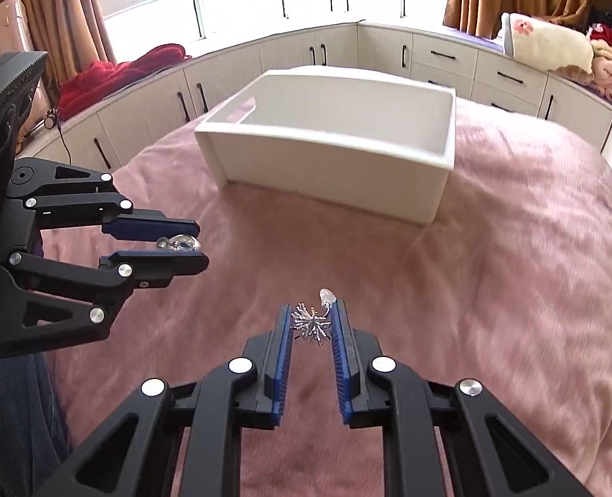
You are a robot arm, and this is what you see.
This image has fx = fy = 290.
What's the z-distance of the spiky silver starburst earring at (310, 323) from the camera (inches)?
Roughly 4.9 inches.
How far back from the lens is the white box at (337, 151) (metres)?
It's about 0.261 metres away.
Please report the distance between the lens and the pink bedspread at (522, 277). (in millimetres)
The depth is 194 millimetres.
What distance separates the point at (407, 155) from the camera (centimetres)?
Maybe 22.3 centimetres.
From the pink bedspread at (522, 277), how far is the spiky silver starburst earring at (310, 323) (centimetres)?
They're about 19.7 centimetres apart.
